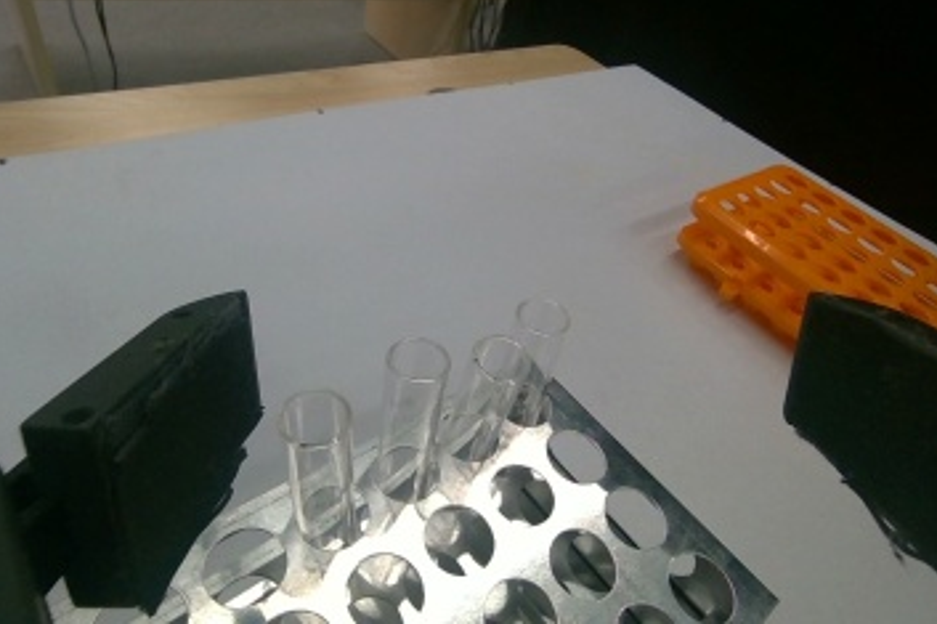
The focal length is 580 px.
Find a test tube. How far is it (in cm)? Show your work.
Location: (420, 394)
Endpoints: (385, 417), (436, 422)
Span in pixels = √((436 − 385)² + (422 − 417)²) = 51 px
Actual span ≈ 1.3 cm
Depth = focal length × actual span / span in pixels = 580 × 1.3 / 51 = 14.8 cm
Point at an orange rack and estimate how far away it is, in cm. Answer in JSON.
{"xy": [784, 242], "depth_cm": 34.7}
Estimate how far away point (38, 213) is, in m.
0.300
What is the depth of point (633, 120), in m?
0.543
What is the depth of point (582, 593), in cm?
14.6
